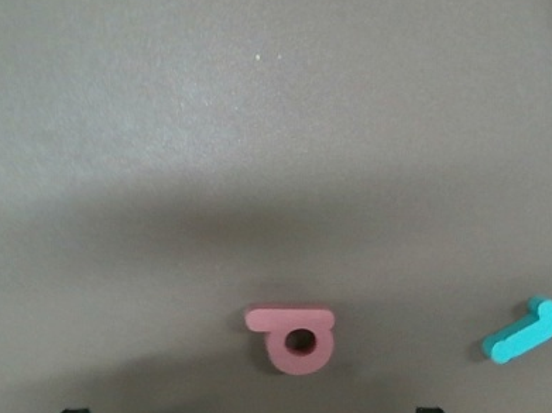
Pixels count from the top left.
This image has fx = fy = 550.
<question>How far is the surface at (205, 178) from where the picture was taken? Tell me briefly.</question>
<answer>Around 198 millimeters.</answer>
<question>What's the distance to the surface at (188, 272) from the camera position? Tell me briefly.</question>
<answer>About 199 millimeters from the camera.</answer>
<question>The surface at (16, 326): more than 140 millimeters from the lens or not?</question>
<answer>yes</answer>
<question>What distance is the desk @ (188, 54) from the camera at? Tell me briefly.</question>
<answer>The depth is 194 millimeters.</answer>
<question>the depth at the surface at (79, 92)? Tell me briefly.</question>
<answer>190 millimeters.</answer>
